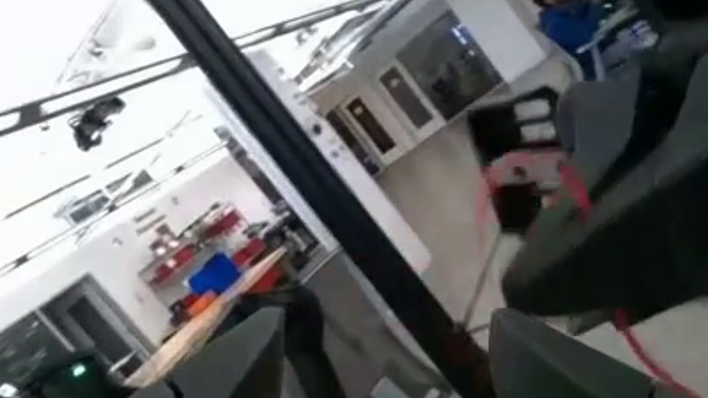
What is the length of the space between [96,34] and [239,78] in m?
3.914

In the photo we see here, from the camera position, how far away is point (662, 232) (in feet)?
0.422

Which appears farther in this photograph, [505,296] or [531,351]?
[505,296]

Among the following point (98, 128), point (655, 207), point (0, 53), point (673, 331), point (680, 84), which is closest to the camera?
point (655, 207)

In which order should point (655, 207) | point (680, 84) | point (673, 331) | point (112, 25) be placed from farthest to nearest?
point (112, 25) → point (673, 331) → point (680, 84) → point (655, 207)

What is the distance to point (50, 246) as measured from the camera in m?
4.940

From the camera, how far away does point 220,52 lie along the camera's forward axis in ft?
1.766

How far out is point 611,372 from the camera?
3.01 inches

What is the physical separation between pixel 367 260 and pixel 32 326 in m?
5.084

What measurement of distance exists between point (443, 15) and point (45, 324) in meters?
4.410

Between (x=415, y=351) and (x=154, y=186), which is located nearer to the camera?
(x=415, y=351)

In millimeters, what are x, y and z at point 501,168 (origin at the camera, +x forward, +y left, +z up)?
(228, -57, 11)

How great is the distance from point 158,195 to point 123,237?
489mm

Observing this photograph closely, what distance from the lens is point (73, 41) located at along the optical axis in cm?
382.2

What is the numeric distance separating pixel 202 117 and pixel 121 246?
139.2 centimetres

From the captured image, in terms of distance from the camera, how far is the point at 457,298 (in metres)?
3.636

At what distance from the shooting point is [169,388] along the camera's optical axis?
0.071m

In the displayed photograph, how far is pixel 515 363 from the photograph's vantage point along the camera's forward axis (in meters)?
0.092

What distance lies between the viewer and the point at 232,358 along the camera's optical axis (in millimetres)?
81

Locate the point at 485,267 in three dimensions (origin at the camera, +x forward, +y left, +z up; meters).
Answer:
(3.721, -0.846, -0.448)

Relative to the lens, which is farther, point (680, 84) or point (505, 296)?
point (680, 84)

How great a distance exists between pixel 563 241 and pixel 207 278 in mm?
4007

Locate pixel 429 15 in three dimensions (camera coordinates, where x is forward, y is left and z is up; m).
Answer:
(5.272, -0.667, 1.641)
